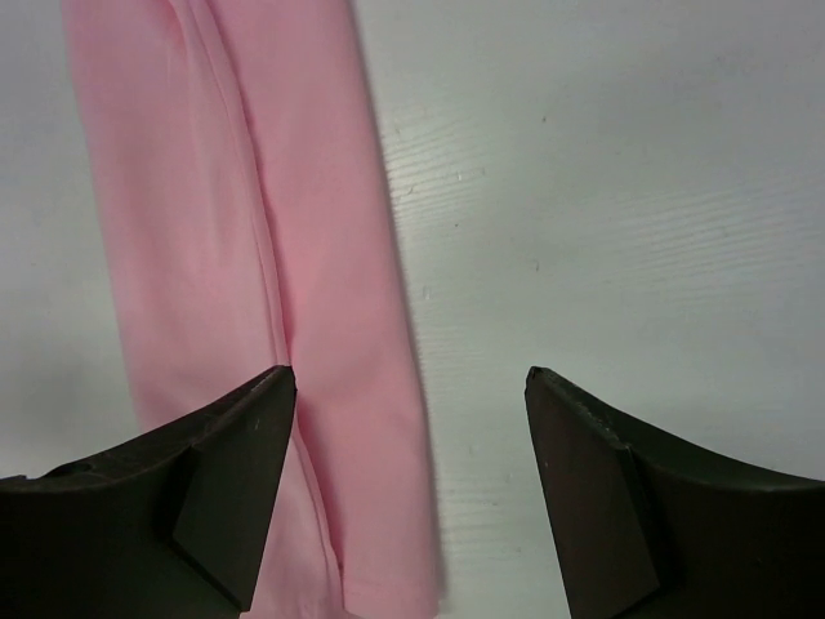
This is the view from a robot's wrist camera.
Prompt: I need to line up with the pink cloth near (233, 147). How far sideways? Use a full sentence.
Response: With respect to the gripper tips, the lateral displacement of the pink cloth near (233, 147) is 9.5 centimeters to the left.

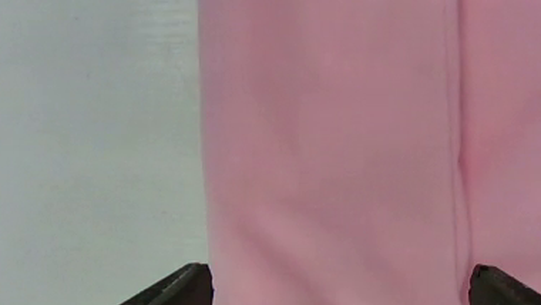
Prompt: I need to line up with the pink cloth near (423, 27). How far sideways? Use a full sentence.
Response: With respect to the gripper tips, the lateral displacement of the pink cloth near (423, 27) is 3.1 centimeters to the right.

